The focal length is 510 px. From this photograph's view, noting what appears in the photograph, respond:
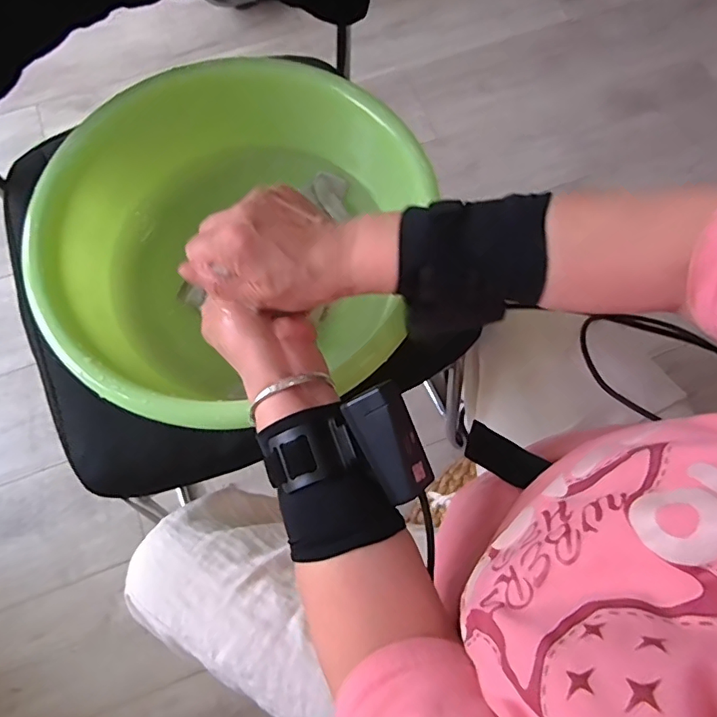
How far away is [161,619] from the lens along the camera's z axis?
461mm

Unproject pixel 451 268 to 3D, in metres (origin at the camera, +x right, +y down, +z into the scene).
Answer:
(0.056, -0.054, 0.308)

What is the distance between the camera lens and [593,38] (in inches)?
46.77

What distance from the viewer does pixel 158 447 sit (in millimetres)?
482

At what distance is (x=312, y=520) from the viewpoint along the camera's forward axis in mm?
307

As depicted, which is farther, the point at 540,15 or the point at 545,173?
the point at 540,15

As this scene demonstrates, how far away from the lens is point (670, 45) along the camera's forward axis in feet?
3.933

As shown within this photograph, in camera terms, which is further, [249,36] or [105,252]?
[249,36]

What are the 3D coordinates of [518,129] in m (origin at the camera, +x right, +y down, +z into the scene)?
(0.347, -0.496, 1.108)

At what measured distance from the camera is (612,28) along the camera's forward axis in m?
1.222

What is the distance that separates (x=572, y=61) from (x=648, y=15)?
0.283 m

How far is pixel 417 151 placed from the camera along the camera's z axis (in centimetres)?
44.4

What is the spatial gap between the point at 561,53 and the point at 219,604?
1267 mm

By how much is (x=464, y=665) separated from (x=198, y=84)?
0.507 m

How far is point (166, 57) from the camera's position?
117.0cm

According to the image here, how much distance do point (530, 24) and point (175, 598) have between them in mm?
1424

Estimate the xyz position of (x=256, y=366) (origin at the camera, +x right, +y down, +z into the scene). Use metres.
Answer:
(-0.066, 0.005, 0.333)

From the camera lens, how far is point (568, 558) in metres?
0.232

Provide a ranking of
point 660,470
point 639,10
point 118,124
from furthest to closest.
point 639,10 → point 118,124 → point 660,470

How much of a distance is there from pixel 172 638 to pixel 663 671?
423mm

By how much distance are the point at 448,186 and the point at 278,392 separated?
94.3cm

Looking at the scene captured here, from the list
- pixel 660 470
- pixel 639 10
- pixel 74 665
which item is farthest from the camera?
pixel 639 10

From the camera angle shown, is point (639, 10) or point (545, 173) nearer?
point (545, 173)
